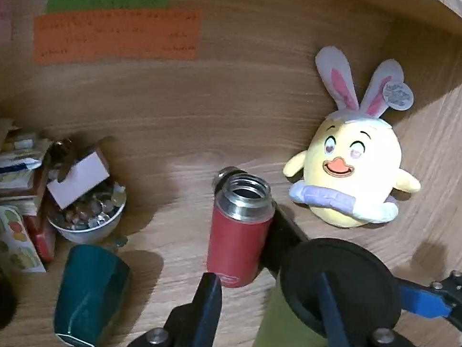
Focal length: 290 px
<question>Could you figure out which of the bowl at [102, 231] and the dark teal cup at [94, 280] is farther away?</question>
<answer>the bowl</answer>
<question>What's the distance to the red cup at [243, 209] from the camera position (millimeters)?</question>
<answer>272 mm</answer>
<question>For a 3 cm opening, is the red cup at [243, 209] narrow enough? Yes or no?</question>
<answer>no</answer>
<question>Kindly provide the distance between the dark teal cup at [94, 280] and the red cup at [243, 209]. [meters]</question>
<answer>0.155 m</answer>
